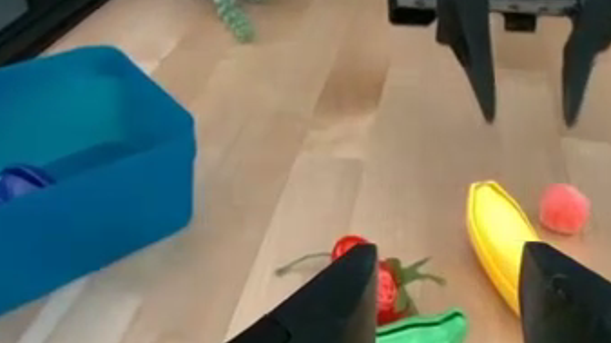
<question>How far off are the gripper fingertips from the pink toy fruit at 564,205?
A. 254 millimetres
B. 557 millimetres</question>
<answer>A</answer>
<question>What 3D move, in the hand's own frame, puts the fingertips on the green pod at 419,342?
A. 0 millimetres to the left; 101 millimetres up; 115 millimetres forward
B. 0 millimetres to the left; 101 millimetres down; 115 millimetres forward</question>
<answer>B</answer>
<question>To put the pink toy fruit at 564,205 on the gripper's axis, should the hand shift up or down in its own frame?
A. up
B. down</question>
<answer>B</answer>
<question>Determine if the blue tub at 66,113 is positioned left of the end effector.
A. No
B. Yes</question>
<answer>B</answer>
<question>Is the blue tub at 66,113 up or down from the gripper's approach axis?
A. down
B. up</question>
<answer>A</answer>
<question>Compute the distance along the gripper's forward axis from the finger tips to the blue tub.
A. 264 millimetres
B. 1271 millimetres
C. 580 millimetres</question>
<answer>A</answer>
